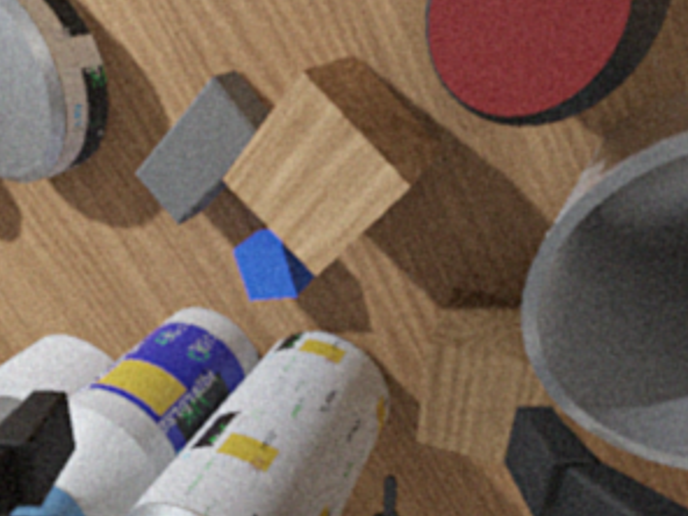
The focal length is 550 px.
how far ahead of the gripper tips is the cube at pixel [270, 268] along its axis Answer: 118 millimeters forward.
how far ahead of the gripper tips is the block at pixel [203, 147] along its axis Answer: 127 millimeters forward.
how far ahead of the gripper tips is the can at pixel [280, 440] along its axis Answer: 63 millimeters forward.
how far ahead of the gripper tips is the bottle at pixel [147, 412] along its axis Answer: 91 millimeters forward.
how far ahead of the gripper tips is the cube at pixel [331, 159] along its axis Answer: 76 millimeters forward.
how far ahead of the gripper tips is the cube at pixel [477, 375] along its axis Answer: 64 millimeters forward.
